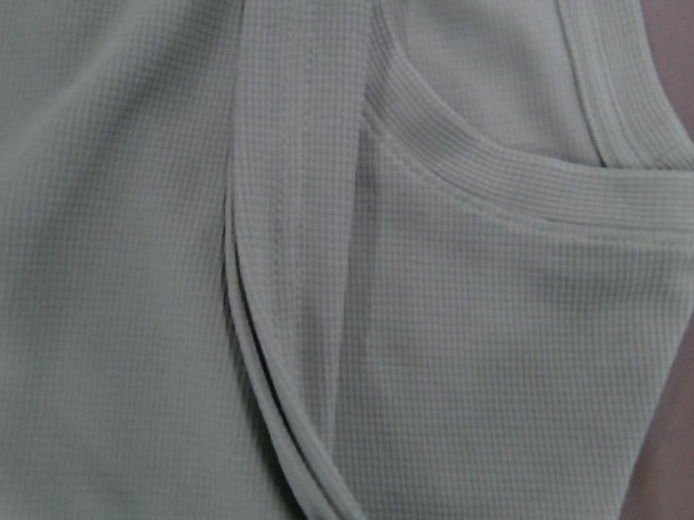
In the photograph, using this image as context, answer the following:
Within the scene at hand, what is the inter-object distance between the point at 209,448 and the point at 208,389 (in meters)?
0.017

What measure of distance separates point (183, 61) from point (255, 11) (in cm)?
2.7

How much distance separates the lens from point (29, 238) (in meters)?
0.174

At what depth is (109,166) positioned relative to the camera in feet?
0.577

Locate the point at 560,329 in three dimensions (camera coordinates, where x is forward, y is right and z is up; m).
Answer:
(0.175, 0.064, -0.021)

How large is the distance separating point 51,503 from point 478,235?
150 millimetres

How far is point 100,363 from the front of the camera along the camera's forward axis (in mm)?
173

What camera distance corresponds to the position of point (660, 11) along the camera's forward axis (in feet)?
0.586

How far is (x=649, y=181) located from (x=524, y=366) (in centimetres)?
6.7

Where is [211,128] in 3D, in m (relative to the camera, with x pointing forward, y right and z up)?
(0.178, -0.042, 0.041)

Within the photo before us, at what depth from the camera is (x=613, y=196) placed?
0.176 m

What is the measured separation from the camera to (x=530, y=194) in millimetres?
176

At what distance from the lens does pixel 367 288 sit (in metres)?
0.176

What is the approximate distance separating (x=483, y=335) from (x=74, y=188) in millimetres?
132

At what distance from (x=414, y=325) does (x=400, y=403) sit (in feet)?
0.077

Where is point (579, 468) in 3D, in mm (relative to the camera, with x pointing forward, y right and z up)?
(172, 68, -61)

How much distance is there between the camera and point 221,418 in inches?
6.69

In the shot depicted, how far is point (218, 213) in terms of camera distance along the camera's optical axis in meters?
0.177
